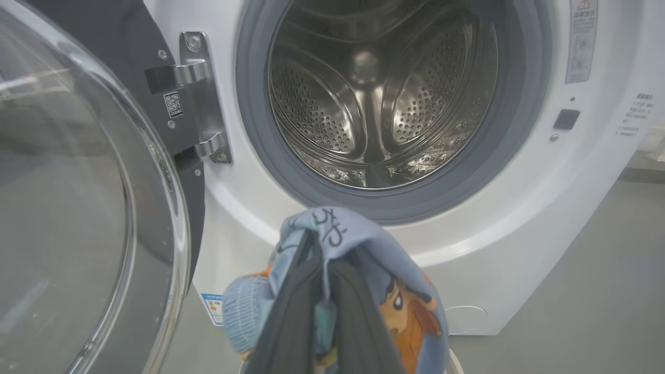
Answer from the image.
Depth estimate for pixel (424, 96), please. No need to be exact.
61 centimeters.
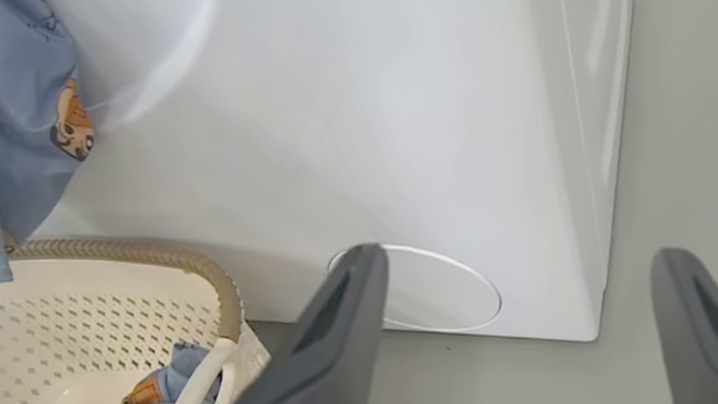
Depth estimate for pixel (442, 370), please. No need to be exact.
46 centimeters.
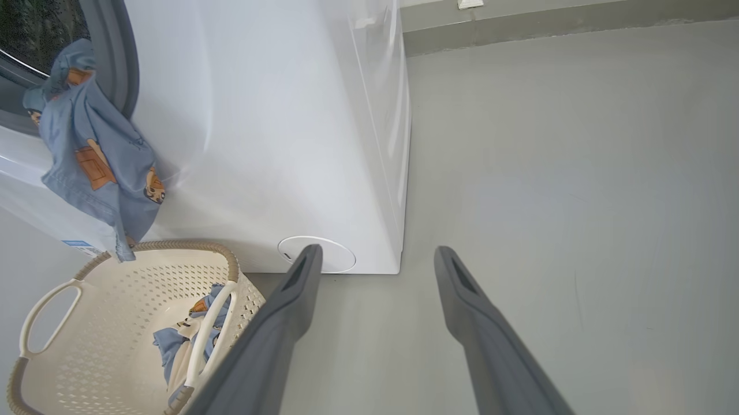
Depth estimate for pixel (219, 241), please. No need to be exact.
39 centimeters.
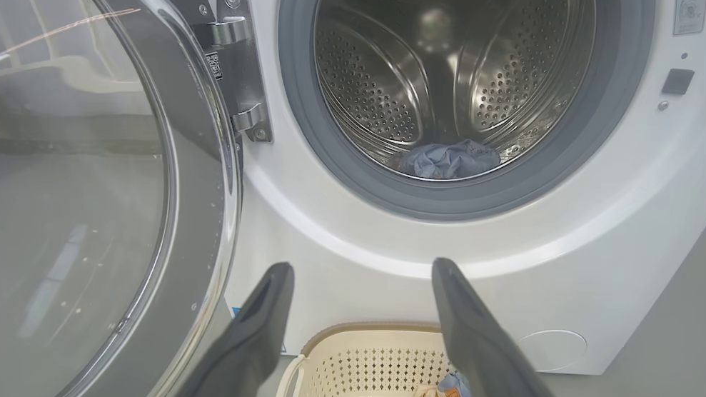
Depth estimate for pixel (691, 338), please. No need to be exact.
57 centimeters.
